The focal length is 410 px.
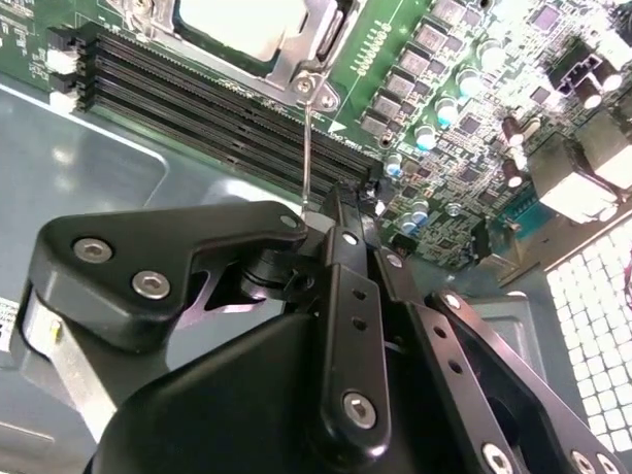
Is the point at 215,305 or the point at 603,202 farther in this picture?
the point at 603,202

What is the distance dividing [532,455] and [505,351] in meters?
0.026

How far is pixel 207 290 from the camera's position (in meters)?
0.097

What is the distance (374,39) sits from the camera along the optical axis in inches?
6.14

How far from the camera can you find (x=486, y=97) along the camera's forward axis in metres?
0.165

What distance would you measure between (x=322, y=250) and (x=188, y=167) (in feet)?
0.401

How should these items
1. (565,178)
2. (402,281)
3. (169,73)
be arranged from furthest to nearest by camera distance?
(169,73) > (565,178) > (402,281)

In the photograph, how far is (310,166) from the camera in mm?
202

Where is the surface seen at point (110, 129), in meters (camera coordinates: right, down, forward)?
(-0.102, -0.053, 0.201)

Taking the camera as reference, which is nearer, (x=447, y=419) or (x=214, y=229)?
(x=447, y=419)

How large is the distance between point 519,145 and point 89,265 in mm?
173

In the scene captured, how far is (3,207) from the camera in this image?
157 millimetres

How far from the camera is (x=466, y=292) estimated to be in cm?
22.2

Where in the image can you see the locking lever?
(306, 146)

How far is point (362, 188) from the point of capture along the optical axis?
19.6 cm

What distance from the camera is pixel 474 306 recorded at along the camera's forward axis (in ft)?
0.608

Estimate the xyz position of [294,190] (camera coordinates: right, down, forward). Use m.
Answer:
(-0.011, -0.025, 0.215)

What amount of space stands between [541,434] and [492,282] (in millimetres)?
134
